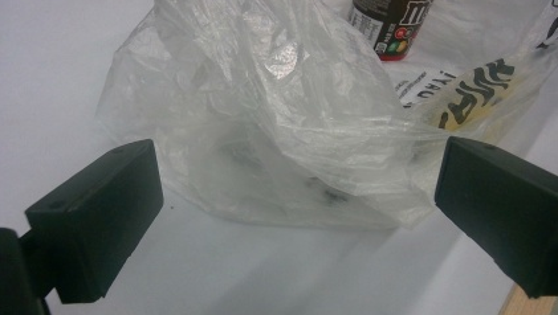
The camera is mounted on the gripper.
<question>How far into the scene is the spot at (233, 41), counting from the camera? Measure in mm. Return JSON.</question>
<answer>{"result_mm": 94}</answer>
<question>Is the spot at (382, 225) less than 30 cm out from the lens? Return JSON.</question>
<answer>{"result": true}</answer>
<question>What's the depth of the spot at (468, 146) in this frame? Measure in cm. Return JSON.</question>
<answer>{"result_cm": 7.3}</answer>
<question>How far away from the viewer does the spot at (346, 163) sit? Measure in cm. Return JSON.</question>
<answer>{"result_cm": 9.1}</answer>
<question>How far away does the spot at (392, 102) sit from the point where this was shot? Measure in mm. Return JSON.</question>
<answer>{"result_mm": 112}</answer>
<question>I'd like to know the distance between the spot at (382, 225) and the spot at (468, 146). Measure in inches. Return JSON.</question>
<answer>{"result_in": 3.6}</answer>
